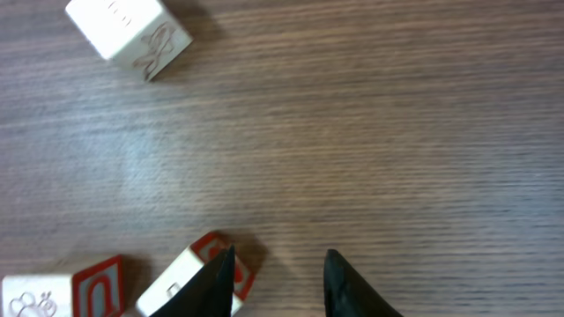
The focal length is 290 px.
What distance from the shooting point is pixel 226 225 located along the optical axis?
135 millimetres

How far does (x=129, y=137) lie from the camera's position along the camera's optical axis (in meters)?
0.141

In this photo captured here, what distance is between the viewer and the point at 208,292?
0.065 metres

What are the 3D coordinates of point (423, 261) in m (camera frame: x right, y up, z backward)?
(0.064, -0.046, -0.126)

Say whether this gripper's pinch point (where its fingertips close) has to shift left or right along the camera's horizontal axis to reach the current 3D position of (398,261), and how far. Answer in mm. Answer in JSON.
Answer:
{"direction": "right", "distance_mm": 53}

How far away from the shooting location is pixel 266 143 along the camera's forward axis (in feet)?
0.441

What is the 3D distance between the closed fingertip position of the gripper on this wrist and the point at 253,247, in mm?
41

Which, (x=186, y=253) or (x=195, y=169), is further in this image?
(x=195, y=169)

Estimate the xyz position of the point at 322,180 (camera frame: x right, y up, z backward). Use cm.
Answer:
(2.0, -1.1, -13.1)

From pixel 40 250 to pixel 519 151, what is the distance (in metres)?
0.232

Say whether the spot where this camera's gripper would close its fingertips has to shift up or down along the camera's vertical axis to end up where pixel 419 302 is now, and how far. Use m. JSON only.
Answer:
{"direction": "down", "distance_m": 0.029}

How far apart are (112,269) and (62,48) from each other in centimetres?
11.6

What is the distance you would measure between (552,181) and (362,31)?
0.346ft

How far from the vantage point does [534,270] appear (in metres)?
0.121

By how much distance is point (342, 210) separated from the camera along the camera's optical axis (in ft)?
0.426

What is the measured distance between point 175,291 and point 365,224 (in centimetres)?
8.3

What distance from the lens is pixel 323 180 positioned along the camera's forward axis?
0.430ft

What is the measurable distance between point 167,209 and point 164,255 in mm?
23

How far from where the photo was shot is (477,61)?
4.99 inches

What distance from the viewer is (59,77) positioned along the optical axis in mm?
146

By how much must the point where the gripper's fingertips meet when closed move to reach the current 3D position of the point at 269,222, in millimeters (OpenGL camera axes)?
(-4, 5, -38)

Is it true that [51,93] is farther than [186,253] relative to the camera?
Yes

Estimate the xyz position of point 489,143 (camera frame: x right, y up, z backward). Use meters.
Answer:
(0.093, 0.006, -0.125)

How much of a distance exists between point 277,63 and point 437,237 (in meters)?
0.107

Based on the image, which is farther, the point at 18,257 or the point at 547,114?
the point at 18,257
